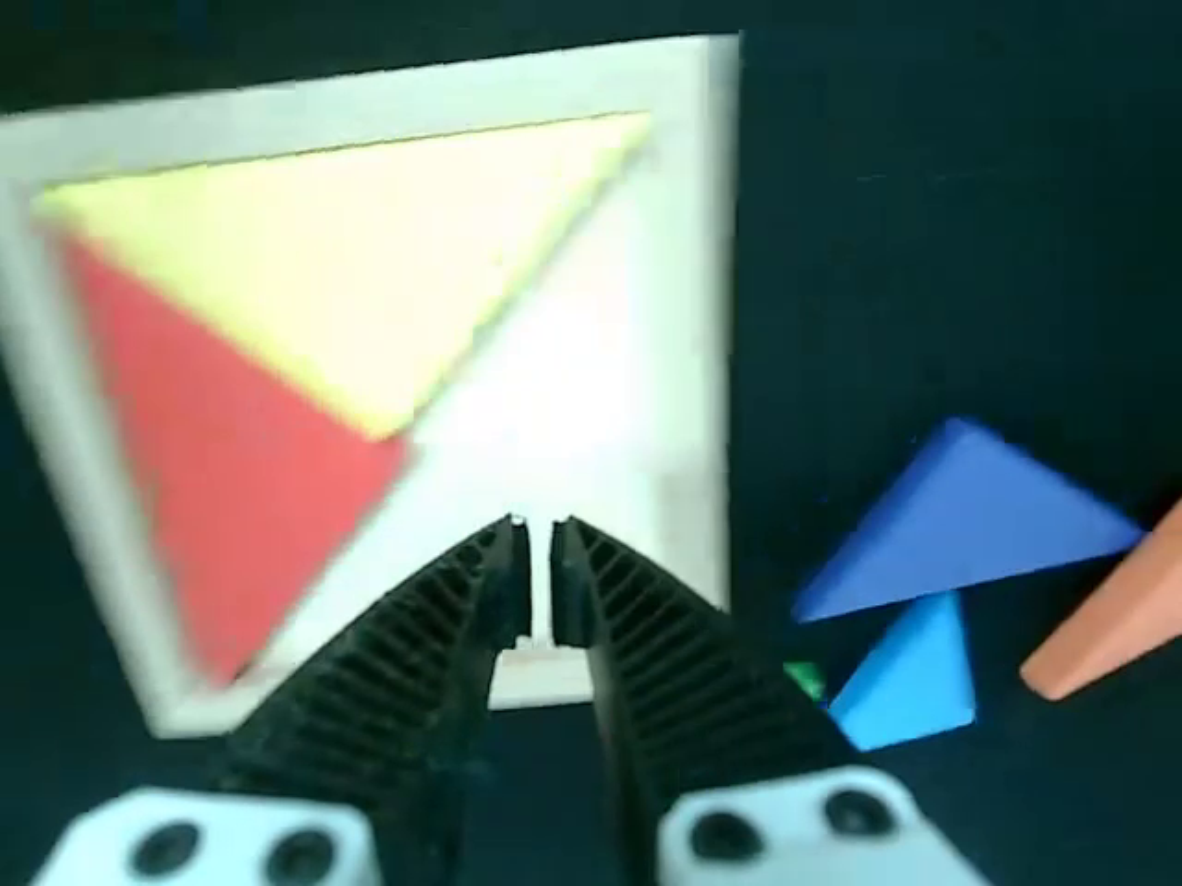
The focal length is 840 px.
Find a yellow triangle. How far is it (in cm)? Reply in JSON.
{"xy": [372, 259], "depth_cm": 14.1}
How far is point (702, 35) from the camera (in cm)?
13.0
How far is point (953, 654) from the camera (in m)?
0.176
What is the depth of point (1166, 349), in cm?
15.5
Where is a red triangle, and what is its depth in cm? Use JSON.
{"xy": [205, 445], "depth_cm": 15.8}
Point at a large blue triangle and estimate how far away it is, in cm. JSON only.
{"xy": [952, 519], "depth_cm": 16.1}
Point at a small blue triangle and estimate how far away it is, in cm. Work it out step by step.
Location: (915, 674)
Endpoints: (843, 687), (968, 656)
Apparent size = √((968 − 843)² + (687 − 656)²) = 129 px
True size ≈ 2.7 cm
Distance = focal length × true size / apparent size = 840 × 2.7 / 129 = 17.6 cm
